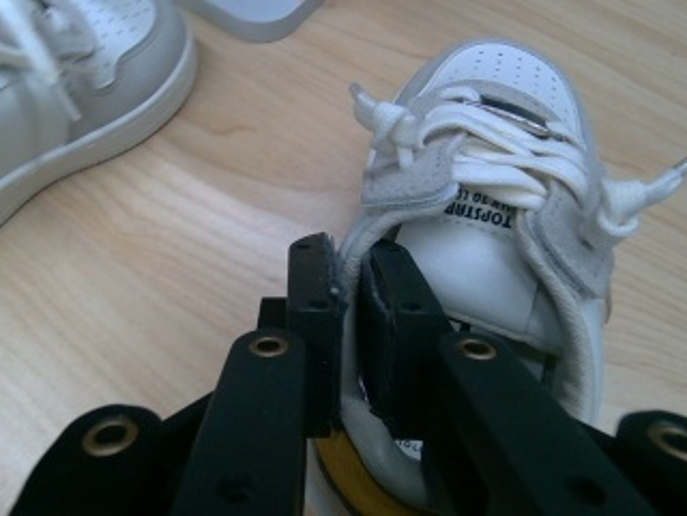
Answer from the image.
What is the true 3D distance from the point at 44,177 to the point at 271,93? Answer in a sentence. It comes to 10.8 centimeters.
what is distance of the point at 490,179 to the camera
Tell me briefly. 9.6 centimeters.
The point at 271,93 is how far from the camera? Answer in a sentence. The camera is 22.5 centimeters from the point at 271,93.
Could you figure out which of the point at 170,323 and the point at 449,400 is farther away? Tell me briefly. The point at 170,323, by depth.
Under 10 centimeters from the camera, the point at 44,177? Nope
